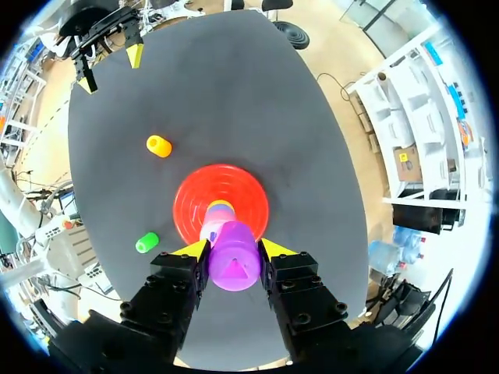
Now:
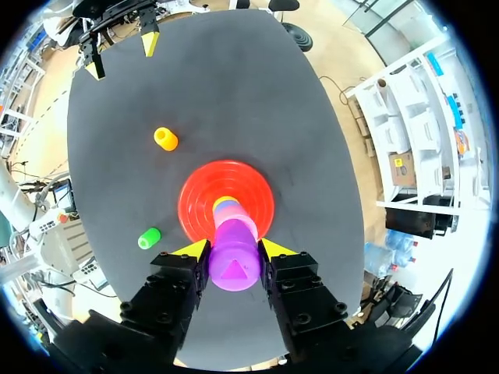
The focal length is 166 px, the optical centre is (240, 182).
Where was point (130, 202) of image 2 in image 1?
[129, 208]
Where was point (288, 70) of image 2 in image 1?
[281, 69]
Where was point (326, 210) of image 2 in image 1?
[325, 211]
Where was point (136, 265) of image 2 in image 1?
[136, 268]
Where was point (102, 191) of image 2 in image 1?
[103, 198]
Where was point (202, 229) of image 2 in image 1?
[196, 233]
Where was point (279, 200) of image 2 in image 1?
[275, 202]
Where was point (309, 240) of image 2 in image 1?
[309, 241]
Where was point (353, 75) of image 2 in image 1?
[353, 70]
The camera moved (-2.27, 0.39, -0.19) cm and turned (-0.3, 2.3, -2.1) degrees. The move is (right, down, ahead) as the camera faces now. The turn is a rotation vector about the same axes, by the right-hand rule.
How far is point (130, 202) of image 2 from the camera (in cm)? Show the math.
Same point in image 1: (129, 208)
Lens distortion: too large to triangulate
Estimated depth ≈ 27.1 cm
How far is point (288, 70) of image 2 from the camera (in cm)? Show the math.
Same point in image 1: (281, 69)
Lens distortion: too large to triangulate
Estimated depth ≈ 30.9 cm
